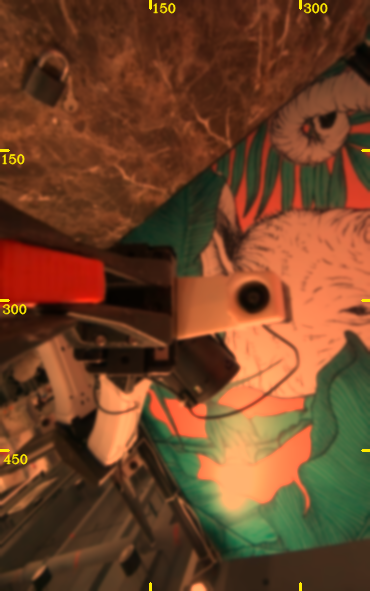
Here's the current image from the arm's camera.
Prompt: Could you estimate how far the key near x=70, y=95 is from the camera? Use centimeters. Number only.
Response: 25.7

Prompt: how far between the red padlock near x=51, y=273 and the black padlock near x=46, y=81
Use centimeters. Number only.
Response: 27.7

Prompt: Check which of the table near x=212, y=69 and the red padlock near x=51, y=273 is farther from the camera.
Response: table

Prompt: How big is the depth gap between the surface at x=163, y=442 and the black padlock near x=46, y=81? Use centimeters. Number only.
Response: 53.0

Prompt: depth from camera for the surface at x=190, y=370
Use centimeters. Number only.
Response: 23.4

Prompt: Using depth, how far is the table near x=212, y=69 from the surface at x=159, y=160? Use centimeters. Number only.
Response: 16.1

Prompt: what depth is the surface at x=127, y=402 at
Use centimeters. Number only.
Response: 34.2

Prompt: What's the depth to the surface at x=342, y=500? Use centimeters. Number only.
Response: 58.1

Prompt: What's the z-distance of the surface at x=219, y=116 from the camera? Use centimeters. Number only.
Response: 40.2

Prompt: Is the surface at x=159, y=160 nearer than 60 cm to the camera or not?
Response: yes

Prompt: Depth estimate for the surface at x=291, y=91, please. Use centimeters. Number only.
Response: 43.3

